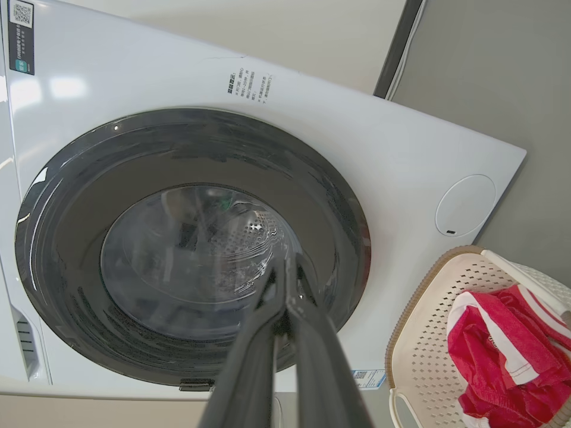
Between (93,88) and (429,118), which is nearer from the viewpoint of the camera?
(93,88)

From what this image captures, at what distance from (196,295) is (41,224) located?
259 millimetres

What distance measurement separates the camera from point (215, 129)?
1.056 feet

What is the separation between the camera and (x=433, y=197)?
1.515 feet

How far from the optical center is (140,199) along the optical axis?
0.355 m

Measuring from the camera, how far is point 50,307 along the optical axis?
1.288 ft

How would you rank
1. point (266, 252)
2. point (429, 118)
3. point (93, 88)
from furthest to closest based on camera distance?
point (266, 252)
point (429, 118)
point (93, 88)

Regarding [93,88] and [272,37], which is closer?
[93,88]

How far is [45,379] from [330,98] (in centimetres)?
68.3

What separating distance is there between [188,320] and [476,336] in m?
0.467

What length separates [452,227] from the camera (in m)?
0.496

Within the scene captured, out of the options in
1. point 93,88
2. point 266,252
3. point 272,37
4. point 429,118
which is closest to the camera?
point 93,88

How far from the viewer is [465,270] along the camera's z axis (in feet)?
1.410

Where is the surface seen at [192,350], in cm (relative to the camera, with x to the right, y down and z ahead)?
(-16.7, 24.5, 52.2)

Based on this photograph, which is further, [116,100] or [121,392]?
[121,392]

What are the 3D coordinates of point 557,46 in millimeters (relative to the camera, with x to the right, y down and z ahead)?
(421, -259, 433)

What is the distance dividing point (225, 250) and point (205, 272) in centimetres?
5.6

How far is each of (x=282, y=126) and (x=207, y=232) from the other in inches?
8.14

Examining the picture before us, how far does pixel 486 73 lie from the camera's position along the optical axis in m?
0.551

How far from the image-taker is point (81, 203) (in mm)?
336

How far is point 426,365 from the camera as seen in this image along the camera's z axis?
1.629 ft

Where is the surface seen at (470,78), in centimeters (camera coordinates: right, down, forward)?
(37.4, -27.5, 58.5)

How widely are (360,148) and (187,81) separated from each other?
0.235 meters
